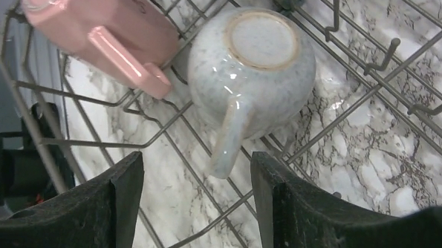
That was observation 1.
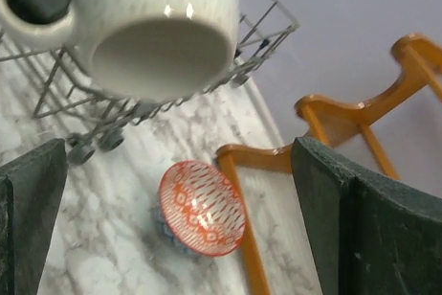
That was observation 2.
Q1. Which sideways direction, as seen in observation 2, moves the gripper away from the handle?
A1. right

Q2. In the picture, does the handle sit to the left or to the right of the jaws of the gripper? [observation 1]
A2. left

